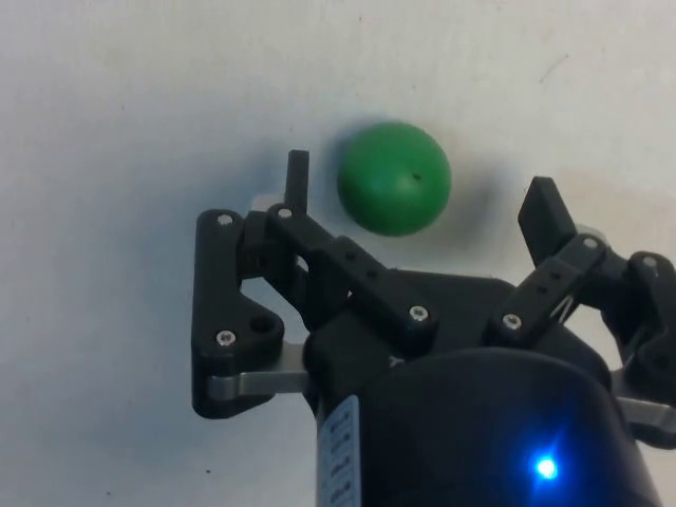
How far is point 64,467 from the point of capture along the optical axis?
0.398 metres

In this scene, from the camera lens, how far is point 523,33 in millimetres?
233

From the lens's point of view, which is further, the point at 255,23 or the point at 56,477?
the point at 56,477

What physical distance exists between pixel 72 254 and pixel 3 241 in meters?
0.030

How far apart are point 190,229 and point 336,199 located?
0.067m

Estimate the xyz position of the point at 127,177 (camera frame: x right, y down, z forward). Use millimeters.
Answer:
(-89, -36, 271)

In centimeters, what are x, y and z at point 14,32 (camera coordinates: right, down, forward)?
(-11.8, -8.4, 23.3)

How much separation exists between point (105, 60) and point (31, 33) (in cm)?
2.7

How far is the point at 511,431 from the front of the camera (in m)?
0.106

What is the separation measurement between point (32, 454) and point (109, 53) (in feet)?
0.868

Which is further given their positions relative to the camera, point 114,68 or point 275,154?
point 275,154

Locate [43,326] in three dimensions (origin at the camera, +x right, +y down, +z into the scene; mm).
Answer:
(-148, 31, 324)

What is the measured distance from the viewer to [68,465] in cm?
39.7

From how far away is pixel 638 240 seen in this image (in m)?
0.291

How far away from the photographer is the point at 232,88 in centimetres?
24.6

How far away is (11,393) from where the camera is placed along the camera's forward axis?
1.167ft

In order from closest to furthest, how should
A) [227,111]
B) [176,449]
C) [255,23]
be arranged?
[255,23], [227,111], [176,449]

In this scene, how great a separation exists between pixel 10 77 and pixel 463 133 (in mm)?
175

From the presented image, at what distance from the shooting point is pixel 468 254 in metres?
0.295

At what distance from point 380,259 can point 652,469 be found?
0.760 ft

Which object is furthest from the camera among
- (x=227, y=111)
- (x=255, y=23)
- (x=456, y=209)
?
(x=456, y=209)

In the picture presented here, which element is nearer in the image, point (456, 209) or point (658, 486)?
point (456, 209)

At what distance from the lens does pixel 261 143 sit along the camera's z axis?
260mm
